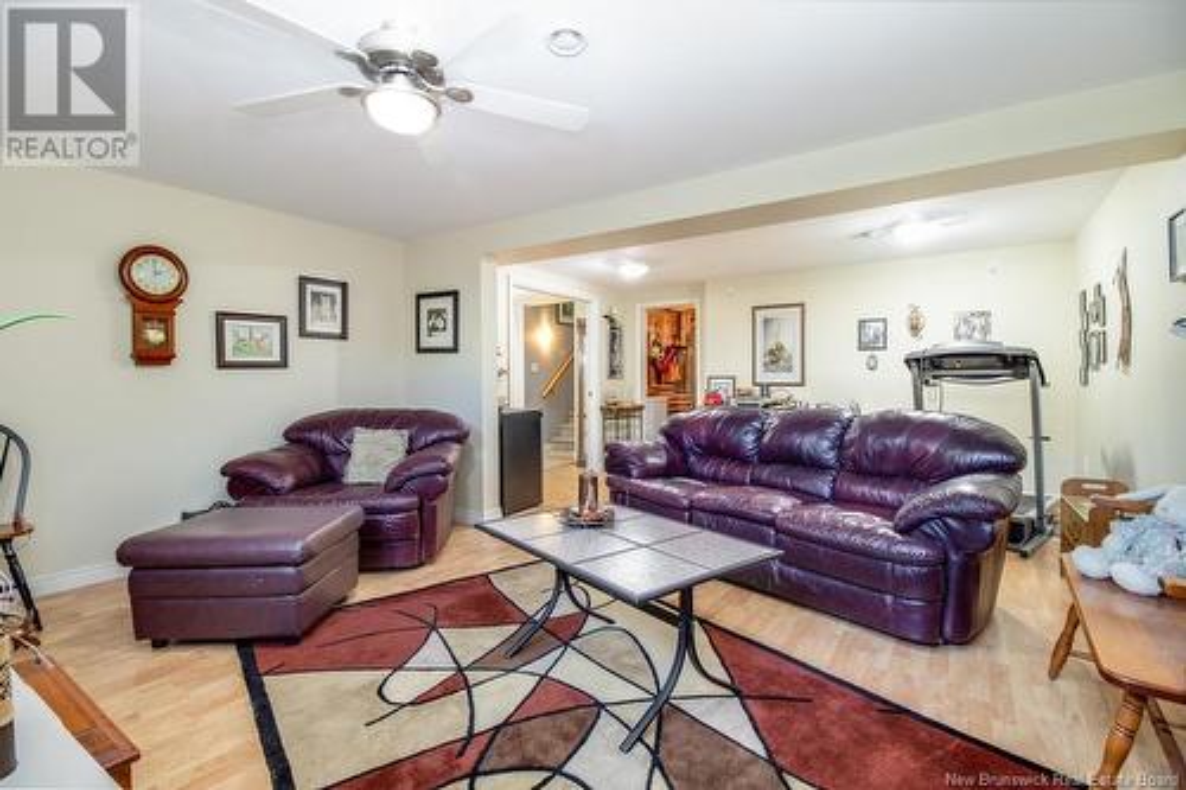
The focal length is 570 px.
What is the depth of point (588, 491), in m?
2.674
